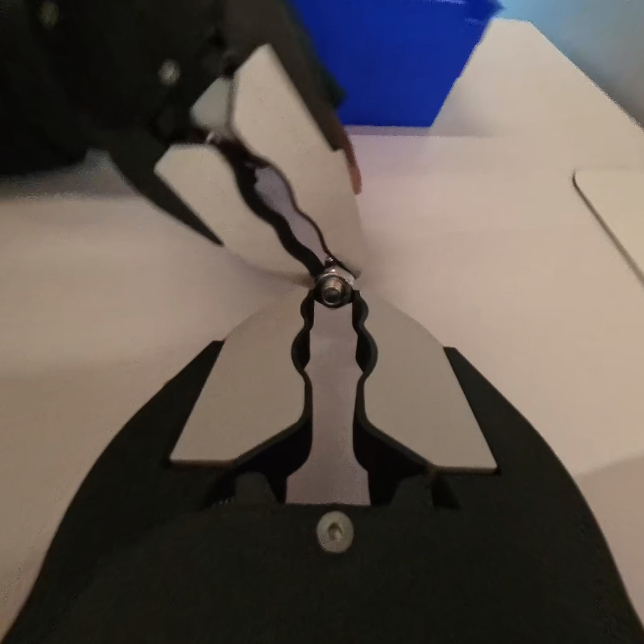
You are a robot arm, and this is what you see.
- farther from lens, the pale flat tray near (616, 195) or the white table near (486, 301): pale flat tray
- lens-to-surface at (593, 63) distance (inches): 17.2
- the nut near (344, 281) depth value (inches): 5.1
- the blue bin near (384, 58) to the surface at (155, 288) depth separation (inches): 1.9
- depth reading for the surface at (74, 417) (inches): 6.3
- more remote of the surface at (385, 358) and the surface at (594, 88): surface at (594, 88)
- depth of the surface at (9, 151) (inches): 7.4
